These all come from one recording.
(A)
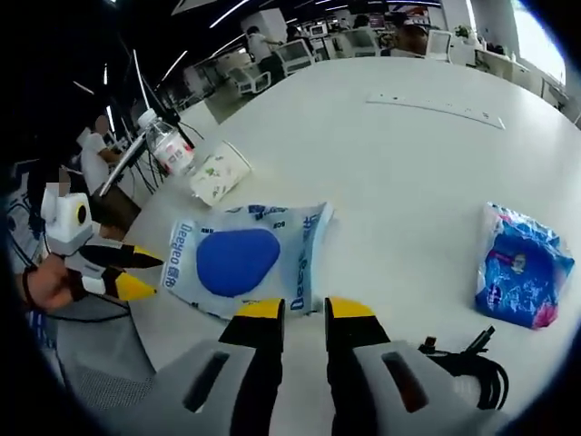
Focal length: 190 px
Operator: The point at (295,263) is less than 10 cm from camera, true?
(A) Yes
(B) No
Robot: (B)
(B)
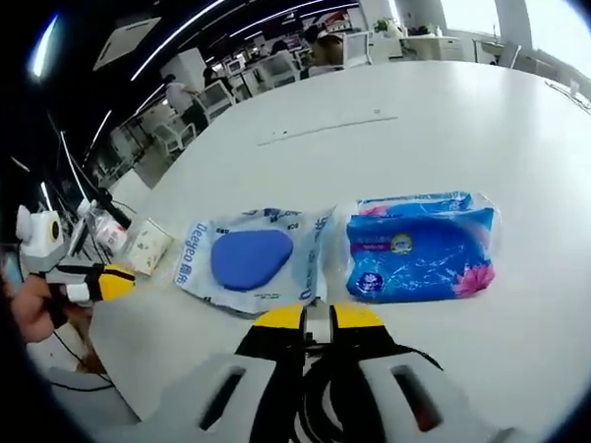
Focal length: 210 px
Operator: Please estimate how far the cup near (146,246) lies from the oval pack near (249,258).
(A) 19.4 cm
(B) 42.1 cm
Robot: (A)
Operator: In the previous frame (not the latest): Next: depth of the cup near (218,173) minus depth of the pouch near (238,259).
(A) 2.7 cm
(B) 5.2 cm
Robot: (B)
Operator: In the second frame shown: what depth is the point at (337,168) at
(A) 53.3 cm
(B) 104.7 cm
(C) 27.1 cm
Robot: (C)
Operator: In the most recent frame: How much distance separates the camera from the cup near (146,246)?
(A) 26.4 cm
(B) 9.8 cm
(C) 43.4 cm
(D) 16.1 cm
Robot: (A)
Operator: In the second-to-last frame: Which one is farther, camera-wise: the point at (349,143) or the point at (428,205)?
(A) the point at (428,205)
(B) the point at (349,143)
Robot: (B)
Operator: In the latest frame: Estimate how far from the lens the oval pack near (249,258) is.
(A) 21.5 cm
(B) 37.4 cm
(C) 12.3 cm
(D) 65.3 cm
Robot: (A)
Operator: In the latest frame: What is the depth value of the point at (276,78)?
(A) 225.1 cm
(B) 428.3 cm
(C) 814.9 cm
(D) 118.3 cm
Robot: (A)
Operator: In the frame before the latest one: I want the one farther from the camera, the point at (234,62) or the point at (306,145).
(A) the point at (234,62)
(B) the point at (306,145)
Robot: (A)
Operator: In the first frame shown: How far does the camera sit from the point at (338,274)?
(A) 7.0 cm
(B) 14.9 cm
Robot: (B)
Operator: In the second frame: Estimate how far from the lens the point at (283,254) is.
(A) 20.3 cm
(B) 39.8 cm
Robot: (A)
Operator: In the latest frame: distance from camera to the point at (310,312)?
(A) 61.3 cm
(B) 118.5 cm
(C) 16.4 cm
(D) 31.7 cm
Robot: (C)
